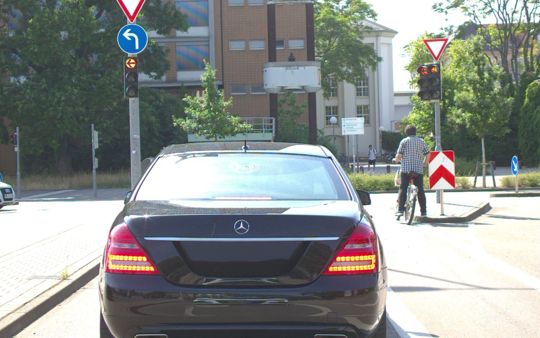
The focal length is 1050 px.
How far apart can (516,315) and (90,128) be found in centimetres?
5219

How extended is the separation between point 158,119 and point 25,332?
53.6 m

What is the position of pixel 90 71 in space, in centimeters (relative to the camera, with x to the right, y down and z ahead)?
(-1026, -551, 6031)

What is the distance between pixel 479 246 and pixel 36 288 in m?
7.78

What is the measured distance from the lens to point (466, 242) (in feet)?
54.0

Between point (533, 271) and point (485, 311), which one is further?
point (533, 271)

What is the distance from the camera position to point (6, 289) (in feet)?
33.7

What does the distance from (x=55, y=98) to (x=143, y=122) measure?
17.3 ft

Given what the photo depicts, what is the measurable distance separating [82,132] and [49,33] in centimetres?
574

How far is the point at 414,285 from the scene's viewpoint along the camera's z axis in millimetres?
11510

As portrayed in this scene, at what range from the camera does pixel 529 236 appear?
17.5 m

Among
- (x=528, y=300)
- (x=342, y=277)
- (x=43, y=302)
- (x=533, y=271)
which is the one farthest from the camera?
(x=533, y=271)

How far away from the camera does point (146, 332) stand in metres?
5.96

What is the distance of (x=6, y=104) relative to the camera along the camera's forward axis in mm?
58796

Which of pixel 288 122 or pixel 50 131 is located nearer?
pixel 50 131

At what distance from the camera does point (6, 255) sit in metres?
14.8

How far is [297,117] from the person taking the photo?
233ft

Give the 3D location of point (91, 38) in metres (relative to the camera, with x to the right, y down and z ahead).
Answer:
(-10.01, -7.27, 59.05)

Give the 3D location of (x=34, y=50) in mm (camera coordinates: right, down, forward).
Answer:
(-13051, -6533, 58371)

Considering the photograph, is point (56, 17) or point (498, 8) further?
point (498, 8)

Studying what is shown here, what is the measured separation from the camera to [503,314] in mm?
9742

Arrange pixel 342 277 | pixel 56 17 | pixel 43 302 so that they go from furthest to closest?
pixel 56 17
pixel 43 302
pixel 342 277

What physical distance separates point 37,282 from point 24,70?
202 ft
